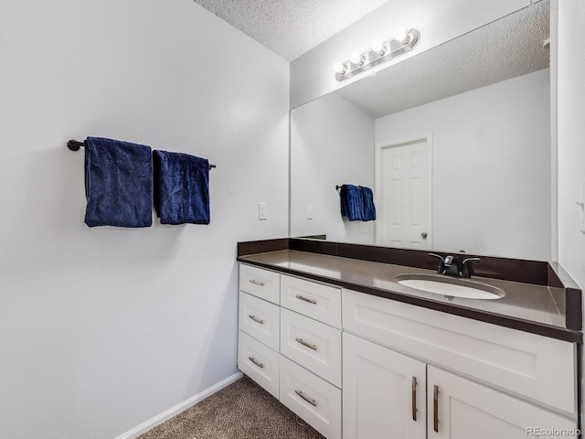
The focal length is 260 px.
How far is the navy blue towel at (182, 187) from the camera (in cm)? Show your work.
Edges: (179, 152), (179, 224)
Real size ≈ 38.6 cm
Size in the image = 224 - 152 = 72 px
Depth = focal length × real size / size in the image = 260 × 38.6 / 72 = 139.4 cm
